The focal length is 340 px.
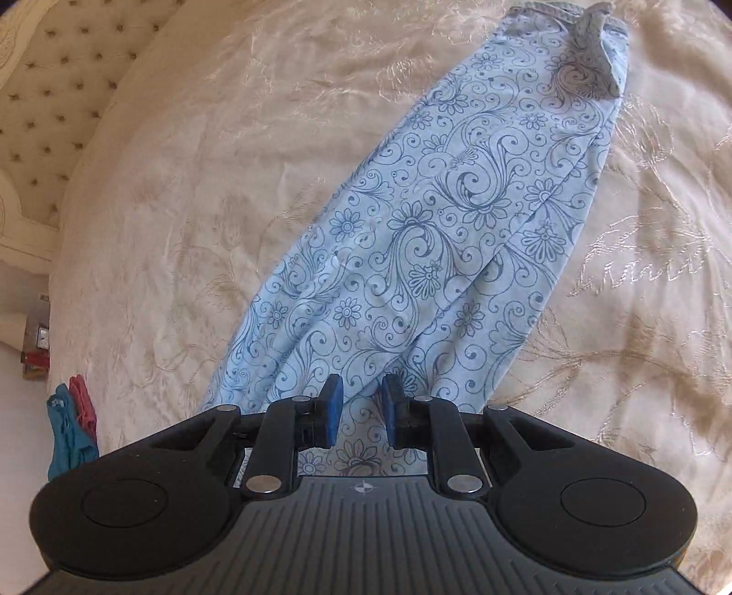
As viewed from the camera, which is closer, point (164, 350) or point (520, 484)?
point (520, 484)

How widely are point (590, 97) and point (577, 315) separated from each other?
0.124 metres

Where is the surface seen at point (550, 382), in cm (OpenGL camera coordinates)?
(7.9, -3.2, -12.5)

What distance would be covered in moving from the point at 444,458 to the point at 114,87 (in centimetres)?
176.5

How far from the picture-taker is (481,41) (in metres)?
0.179

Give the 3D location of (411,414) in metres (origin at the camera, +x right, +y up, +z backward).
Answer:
(0.014, -0.031, -0.094)

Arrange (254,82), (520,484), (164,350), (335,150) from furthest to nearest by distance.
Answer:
(254,82) > (164,350) > (335,150) > (520,484)

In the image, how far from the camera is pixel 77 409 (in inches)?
18.12

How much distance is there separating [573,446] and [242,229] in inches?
10.79

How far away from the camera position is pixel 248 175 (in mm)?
284

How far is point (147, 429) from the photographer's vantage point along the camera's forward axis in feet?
1.010

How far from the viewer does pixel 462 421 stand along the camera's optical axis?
83 mm

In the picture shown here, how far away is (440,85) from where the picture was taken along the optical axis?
18.9cm

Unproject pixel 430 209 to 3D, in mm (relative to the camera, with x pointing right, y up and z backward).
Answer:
(36, 51, -173)

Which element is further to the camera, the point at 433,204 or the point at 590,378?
the point at 433,204

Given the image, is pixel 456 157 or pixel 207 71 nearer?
pixel 456 157

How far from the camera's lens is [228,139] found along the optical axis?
0.329 m

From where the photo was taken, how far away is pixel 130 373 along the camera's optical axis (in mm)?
347

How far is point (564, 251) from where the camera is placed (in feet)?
0.415

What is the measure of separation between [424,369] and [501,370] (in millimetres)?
36

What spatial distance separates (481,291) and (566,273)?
39 millimetres

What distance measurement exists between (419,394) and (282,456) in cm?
9.6

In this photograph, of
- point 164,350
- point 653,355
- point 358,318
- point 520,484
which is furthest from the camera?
point 164,350
